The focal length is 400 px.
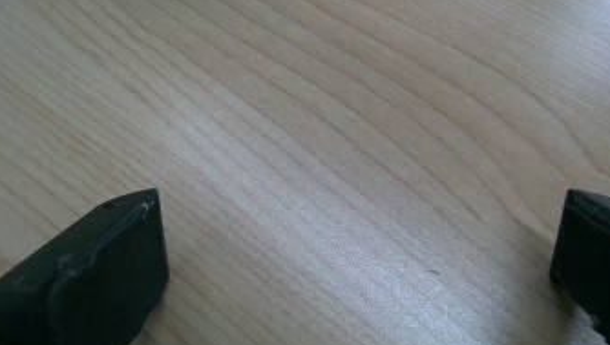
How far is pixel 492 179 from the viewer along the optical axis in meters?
0.105

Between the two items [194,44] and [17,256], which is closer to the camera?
[17,256]

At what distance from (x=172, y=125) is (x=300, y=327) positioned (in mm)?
68

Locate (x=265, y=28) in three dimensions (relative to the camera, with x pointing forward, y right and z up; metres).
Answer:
(0.135, -0.013, 0.049)

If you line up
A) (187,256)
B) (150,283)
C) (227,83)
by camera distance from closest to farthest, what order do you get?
(150,283) → (187,256) → (227,83)

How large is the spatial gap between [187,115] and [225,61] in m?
0.023

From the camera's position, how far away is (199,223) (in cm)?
10.3

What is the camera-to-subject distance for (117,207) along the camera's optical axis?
7.3 centimetres

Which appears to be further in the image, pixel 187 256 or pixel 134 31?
pixel 134 31

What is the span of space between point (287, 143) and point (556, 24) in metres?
0.101

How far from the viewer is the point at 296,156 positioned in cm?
11.1

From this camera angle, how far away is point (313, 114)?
0.386 feet

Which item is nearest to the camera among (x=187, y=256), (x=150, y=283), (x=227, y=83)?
(x=150, y=283)

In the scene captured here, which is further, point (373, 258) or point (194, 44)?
point (194, 44)

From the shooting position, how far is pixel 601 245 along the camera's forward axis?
70 millimetres

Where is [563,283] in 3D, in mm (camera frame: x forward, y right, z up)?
(87, 59, -26)

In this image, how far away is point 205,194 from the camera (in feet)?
0.351

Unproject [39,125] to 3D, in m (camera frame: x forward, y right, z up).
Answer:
(0.120, -0.079, 0.014)

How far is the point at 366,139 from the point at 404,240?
3.1 cm

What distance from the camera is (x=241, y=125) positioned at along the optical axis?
0.384 ft

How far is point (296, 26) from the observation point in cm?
13.5

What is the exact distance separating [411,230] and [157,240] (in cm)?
6.0
